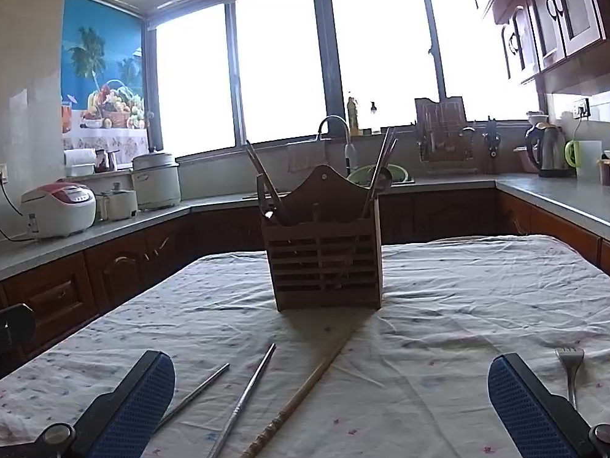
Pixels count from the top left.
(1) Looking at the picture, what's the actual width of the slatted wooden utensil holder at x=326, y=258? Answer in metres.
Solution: 0.150 metres wide.
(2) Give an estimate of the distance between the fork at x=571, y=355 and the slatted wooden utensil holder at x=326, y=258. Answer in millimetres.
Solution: It's about 313 millimetres.
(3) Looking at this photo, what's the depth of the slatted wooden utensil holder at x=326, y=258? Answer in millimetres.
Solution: I'd say 484 millimetres.
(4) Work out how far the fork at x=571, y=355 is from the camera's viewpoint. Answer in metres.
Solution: I'd say 0.275 metres.
